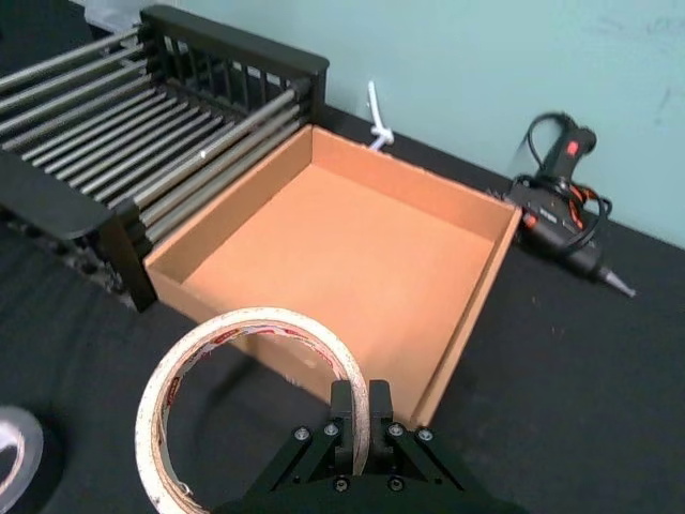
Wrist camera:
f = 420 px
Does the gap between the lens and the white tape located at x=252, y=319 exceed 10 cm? Yep.
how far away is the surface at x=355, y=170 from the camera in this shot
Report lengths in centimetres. The depth is 39 cm.
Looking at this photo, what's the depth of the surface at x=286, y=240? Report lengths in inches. It's roughly 13 in from the lens.
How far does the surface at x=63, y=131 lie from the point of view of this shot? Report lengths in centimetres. Maybe 40 cm.
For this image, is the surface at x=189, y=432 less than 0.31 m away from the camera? Yep.
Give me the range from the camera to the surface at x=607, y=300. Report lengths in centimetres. Its depth is about 33 cm.
